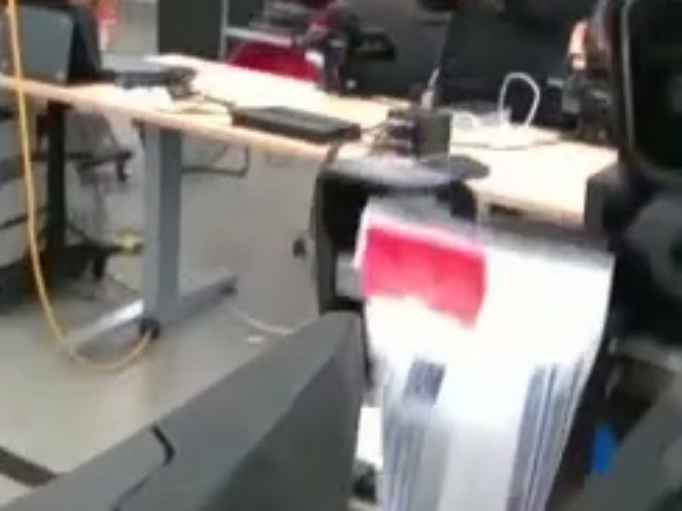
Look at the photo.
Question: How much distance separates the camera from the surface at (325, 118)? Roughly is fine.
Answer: ~8 feet.

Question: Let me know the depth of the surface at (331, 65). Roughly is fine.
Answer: ~9 feet.

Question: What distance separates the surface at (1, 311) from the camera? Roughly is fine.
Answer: ~10 feet.

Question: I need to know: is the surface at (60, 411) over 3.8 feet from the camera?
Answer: Yes.

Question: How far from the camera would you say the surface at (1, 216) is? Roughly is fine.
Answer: ~9 feet.

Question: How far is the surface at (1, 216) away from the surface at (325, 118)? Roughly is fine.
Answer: ~4 feet.

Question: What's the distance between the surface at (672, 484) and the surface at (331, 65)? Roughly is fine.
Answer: ~9 feet.

